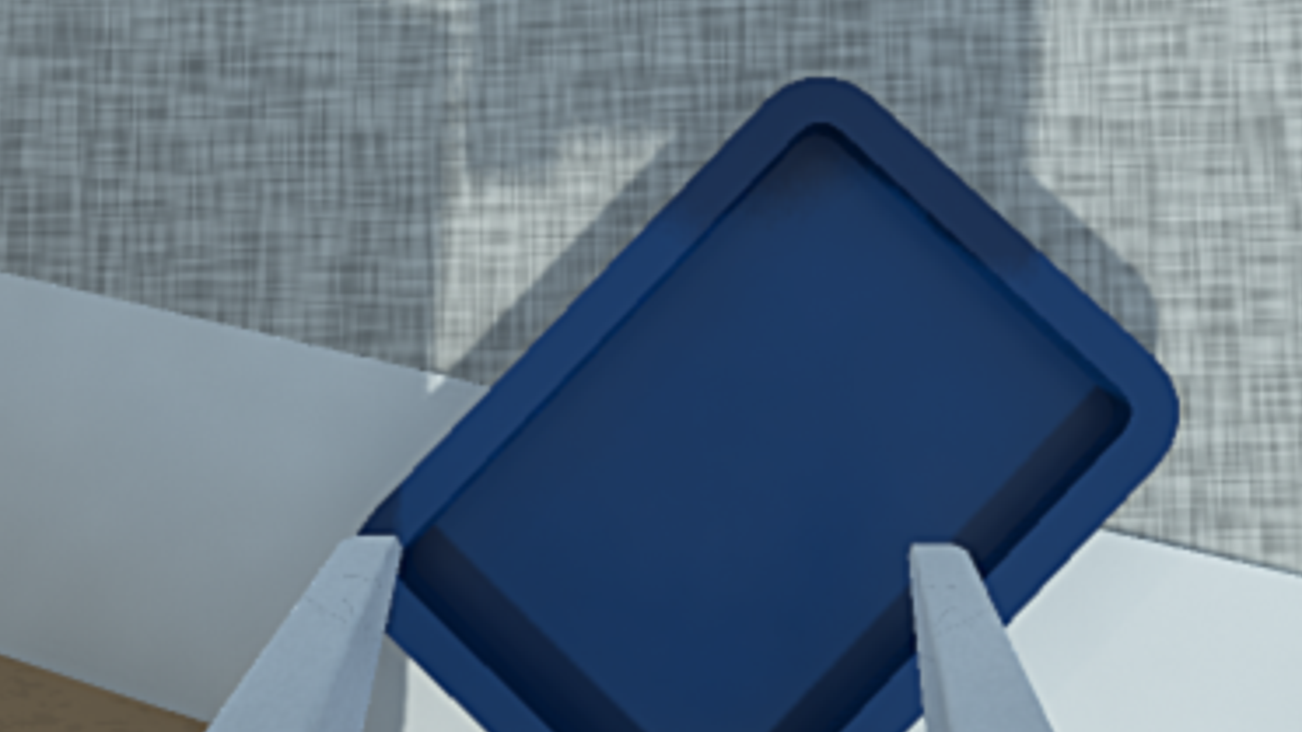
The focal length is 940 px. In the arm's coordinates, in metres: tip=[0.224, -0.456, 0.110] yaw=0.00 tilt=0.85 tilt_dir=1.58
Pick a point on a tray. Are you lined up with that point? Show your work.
Tray: at (761, 488)
Where the gripper would land if lowered straight down: (681, 503)
Gap right in the image ~ 0.013 m
Gap up in the image ~ 0.003 m
Image right, in the arm's axes = (cos(yaw), sin(yaw)) = (cos(0.00), sin(0.00)) = (1.000, 0.000)
Image up, in the arm's axes = (-sin(yaw), cos(yaw)) = (0.000, 1.000)
Move = gap right * image right + gap up * image up = 0.013 * (1.000, 0.000) + 0.003 * (0.000, 1.000) = (0.013, 0.003) m
New position = tip + move = (0.224, -0.456) + (0.013, 0.003) = (0.237, -0.453) m
Length of the move = sqrt(0.013**2 + 0.003**2) = 0.013 m
Lined up (within 0.02 m)? 0.013 < 0.02, so yes
